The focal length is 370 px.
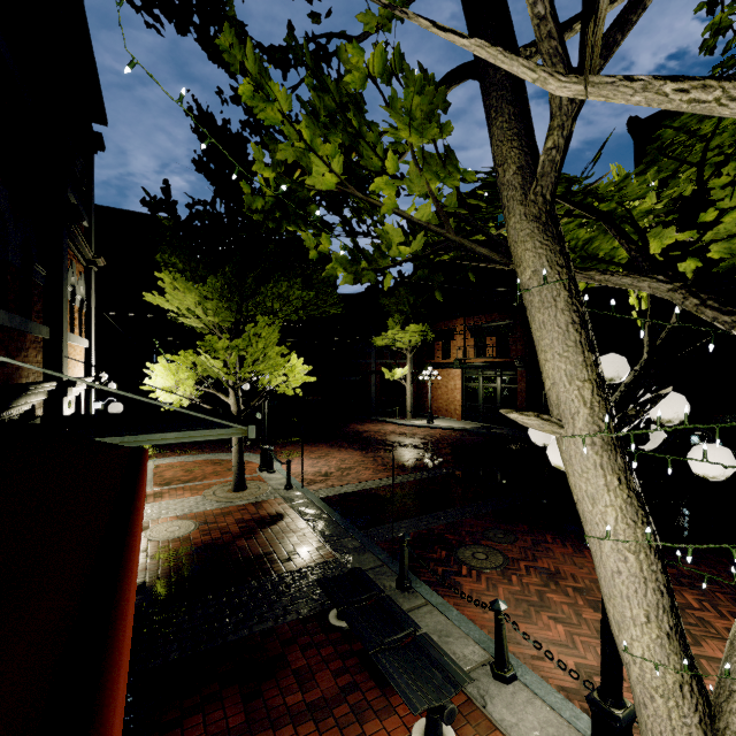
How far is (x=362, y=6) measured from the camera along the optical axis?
79250 mm

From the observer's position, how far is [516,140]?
241 centimetres

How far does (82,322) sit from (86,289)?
80 centimetres

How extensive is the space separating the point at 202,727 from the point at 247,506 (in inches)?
239

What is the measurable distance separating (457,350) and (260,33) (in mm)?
94453

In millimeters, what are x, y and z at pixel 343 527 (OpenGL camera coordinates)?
(-556, -3584, -8281)

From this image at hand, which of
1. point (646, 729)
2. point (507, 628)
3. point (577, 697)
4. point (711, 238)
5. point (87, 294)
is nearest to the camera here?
point (646, 729)

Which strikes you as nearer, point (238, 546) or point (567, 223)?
point (567, 223)

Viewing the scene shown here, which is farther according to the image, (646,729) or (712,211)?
(712,211)

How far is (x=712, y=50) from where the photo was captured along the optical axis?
360 cm

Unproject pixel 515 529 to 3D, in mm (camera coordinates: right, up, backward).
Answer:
(3420, -3739, -8516)

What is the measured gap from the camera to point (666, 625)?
191 cm

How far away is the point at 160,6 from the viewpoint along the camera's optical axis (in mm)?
3809

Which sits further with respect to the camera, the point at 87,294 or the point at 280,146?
the point at 87,294

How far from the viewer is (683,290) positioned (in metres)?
2.01

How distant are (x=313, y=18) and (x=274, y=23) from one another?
105282 mm

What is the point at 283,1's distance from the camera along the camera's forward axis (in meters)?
77.5

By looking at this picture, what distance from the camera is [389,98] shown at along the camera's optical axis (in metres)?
2.23

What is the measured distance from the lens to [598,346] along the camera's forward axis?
17.0 meters

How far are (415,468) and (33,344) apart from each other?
446 inches

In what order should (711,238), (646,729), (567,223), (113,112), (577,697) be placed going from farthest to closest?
(113,112) > (577,697) > (567,223) > (711,238) > (646,729)

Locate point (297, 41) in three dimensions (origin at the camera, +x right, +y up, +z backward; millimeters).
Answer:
(-520, 2395, -2703)

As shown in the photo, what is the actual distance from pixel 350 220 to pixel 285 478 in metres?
8.99
